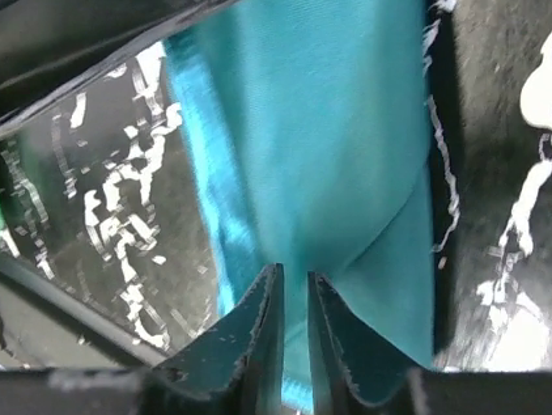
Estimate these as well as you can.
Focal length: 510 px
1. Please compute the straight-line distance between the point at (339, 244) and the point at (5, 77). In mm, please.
Approx. 97 mm.
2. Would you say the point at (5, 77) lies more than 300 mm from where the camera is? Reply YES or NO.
NO.
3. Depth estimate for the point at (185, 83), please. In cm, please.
Approx. 15.8 cm.
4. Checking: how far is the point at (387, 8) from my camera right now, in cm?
Approx. 11.9 cm.
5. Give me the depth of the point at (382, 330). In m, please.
Approx. 0.159 m.
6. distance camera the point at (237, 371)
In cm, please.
Approx. 7.8 cm.
